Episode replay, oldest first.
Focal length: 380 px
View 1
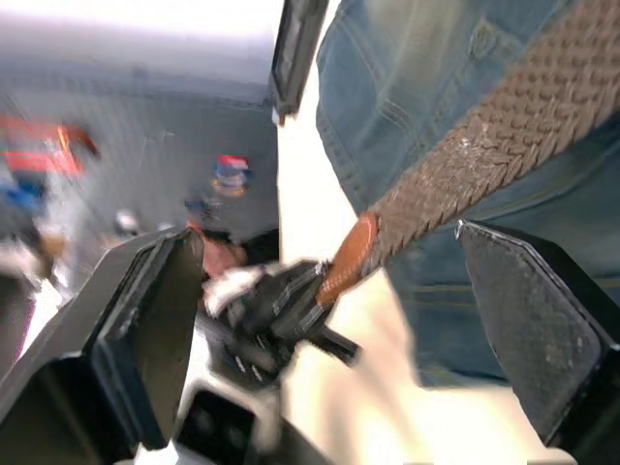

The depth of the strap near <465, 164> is 117 mm.
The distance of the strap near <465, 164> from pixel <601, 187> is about 39 mm.
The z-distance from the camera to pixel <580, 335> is 60 mm.
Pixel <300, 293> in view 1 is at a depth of 184 mm.
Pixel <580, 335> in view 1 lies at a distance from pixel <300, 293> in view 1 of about 134 mm.
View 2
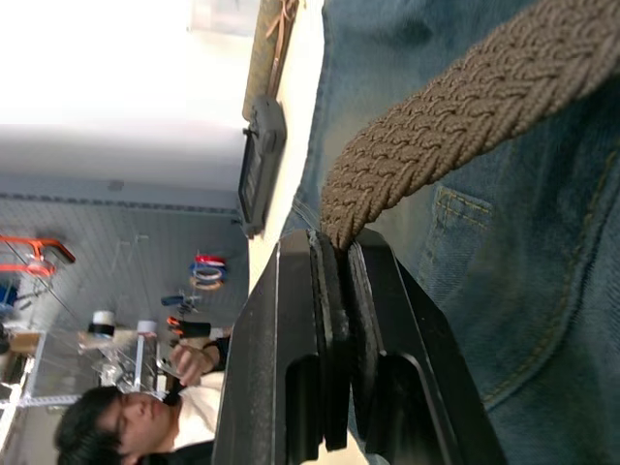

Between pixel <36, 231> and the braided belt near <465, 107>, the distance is 1140 mm.
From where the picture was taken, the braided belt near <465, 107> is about 68 mm away.
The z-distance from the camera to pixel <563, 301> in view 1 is 63 mm.
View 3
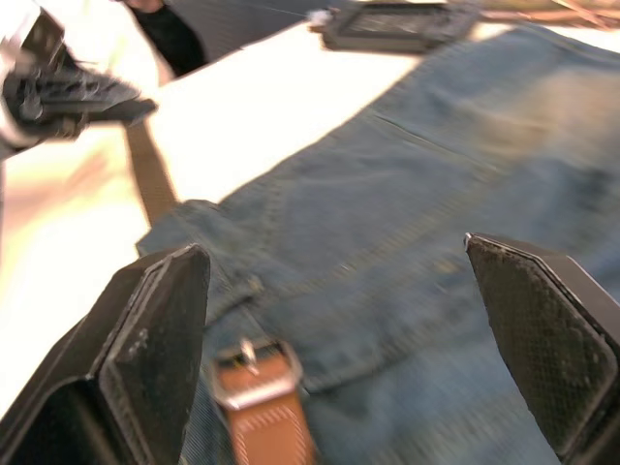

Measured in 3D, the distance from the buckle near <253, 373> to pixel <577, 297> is 130 mm.
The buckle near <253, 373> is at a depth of 160 mm.
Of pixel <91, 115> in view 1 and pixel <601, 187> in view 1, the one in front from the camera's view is pixel <601, 187> in view 1.
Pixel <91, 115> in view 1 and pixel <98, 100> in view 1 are 58 mm apart.
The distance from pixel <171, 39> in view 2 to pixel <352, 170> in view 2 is 691 mm.
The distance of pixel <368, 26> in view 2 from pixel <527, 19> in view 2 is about 206 mm.
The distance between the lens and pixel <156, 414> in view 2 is 989 mm.
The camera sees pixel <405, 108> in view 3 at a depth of 361 mm.
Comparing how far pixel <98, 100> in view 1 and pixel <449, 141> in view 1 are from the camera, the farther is pixel <98, 100> in view 1.
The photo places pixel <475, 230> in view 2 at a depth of 138 mm.
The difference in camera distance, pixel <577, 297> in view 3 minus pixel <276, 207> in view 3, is -238 mm.
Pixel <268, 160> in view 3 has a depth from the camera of 366 mm.
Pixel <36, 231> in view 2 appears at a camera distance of 949 mm.
